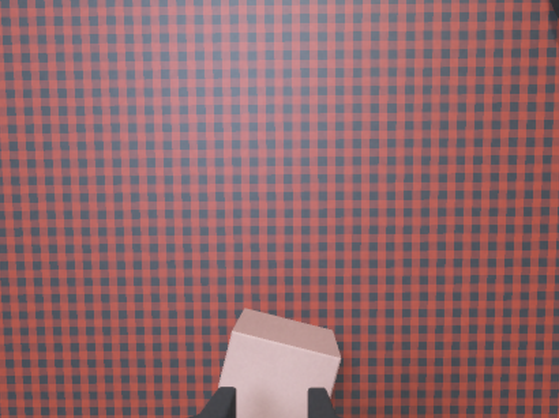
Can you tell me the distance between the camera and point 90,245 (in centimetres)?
23.9

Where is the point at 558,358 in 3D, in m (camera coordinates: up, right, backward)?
(-0.080, 0.149, -0.228)

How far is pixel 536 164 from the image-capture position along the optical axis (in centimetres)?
23.0

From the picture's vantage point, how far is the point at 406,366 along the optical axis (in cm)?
23.2

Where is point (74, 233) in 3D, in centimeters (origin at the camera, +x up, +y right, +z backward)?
(-1.4, -10.7, -23.9)

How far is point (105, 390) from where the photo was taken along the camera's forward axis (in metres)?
0.238

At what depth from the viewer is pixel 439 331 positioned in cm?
23.1

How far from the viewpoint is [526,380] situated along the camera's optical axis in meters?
0.229

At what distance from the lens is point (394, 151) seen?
233mm

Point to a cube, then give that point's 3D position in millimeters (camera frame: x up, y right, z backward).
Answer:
(277,375), at (-71, -1, -186)

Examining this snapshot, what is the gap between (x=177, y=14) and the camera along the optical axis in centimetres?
23.9
